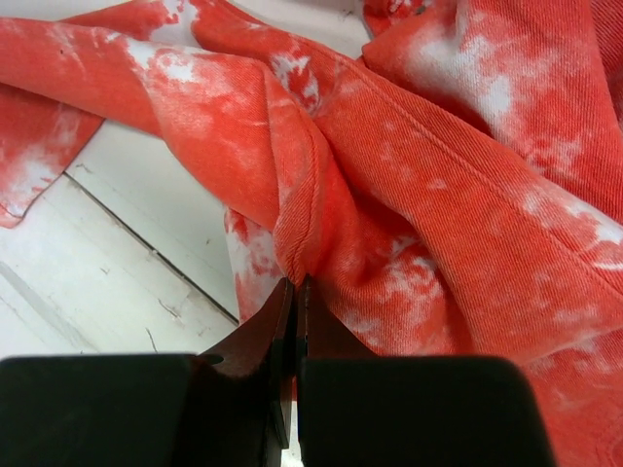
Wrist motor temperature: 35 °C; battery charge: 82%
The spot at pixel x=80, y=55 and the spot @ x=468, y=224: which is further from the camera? the spot at pixel x=80, y=55
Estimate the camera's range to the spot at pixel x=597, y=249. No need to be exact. 0.12 m
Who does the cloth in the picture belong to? Can't tell from the photo.
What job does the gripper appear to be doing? It seems to be handling a piece of fabric, perhaps to fold or move it.
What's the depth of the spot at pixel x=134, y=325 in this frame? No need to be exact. 0.26 m
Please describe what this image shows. A dark gripper is at a crumpled red cloth with pale, blotchy patches, which lies on a whitish surface with dark lines.
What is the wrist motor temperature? 35 °C
